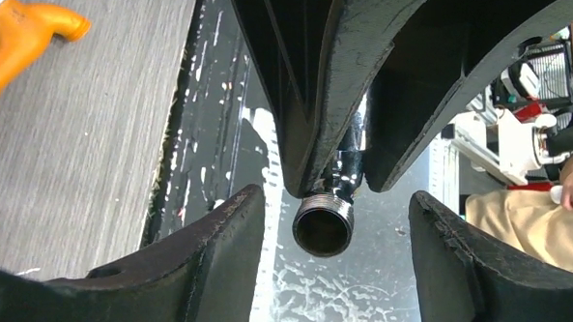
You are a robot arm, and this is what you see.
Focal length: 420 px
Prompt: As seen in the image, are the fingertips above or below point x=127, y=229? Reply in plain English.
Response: In the image, the fingertips are above point x=127, y=229.

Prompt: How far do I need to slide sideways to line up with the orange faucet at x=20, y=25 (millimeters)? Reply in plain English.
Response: About 194 mm to the left.

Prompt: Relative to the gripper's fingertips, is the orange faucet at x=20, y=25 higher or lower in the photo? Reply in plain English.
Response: The orange faucet at x=20, y=25 is higher in the photo.

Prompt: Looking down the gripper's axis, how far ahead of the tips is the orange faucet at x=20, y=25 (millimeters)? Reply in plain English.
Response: Approx. 138 mm.

